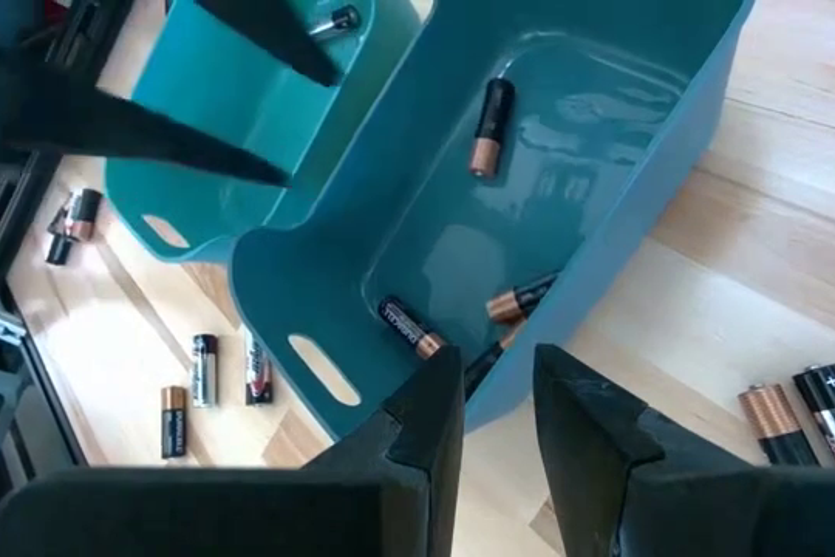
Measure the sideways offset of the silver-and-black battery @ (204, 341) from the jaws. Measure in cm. Should be 17.5 centimeters to the left.
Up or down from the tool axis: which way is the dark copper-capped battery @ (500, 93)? It's up in the gripper's frame.
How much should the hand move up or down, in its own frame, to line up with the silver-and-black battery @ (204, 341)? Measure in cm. It's 10.3 centimeters down in the gripper's frame.
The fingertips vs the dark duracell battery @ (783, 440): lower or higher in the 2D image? In the 2D image, the fingertips appear higher than the dark duracell battery @ (783, 440).
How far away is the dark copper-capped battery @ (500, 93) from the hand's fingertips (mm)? The gap is 183 millimeters.
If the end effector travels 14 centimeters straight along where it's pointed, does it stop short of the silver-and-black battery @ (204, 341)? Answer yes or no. yes
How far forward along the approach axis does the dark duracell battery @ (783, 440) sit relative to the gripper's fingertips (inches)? 1.6 inches ahead.
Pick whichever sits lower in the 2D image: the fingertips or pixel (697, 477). Pixel (697, 477) is lower in the 2D image.
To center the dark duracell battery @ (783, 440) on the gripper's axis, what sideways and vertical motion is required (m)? Shift 0.102 meters to the right and 0.051 meters down.
